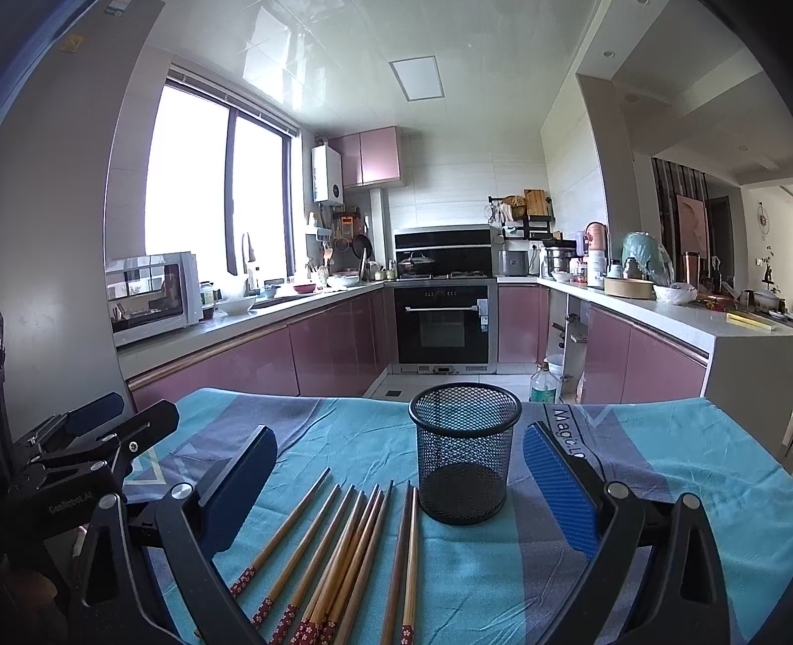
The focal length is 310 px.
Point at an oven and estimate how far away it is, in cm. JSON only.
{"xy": [440, 332], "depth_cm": 246.4}
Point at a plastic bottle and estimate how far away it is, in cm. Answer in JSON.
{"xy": [542, 384], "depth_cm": 165.4}
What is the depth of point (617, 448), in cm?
27.1
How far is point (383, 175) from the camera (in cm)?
248.1
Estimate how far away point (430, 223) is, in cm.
276.5
